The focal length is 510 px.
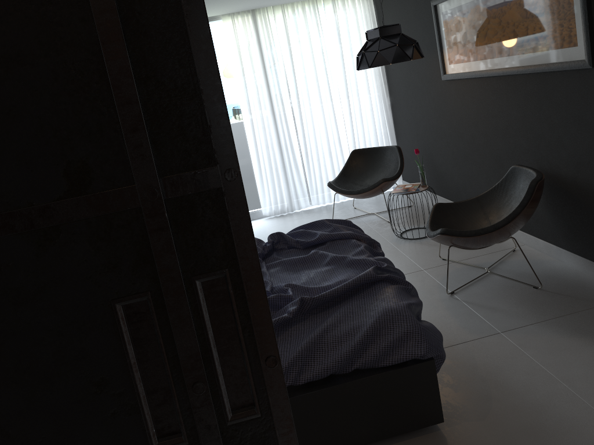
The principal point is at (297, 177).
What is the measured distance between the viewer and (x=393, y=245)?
4.56 m

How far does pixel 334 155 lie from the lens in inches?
253

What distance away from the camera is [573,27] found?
3003 millimetres

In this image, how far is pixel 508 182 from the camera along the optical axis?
3769 mm

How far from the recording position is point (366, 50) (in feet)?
14.2

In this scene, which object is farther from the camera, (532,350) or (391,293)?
(532,350)

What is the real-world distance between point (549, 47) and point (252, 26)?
3652mm

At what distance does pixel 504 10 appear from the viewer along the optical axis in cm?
363

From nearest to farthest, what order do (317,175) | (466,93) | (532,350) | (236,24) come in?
(532,350)
(466,93)
(236,24)
(317,175)

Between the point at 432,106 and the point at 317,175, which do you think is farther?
the point at 317,175

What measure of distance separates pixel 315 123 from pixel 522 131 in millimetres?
2957

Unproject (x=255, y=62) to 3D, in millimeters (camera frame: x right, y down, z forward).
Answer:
(-493, -1363, 6092)

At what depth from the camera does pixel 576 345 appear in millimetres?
2615

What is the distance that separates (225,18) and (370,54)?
2.36 m

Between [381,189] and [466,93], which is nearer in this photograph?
[466,93]

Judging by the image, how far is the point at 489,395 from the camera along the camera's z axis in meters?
2.37

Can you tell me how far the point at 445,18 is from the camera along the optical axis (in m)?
4.52

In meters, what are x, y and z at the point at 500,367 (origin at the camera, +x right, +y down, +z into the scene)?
(1.02, 0.95, 2.55)

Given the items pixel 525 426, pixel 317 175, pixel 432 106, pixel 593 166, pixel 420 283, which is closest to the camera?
pixel 525 426

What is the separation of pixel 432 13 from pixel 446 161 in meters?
1.44

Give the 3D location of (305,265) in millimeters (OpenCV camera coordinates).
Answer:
(52, 513, 2957)

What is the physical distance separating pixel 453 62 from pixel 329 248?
238cm

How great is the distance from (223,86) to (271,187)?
4.48ft
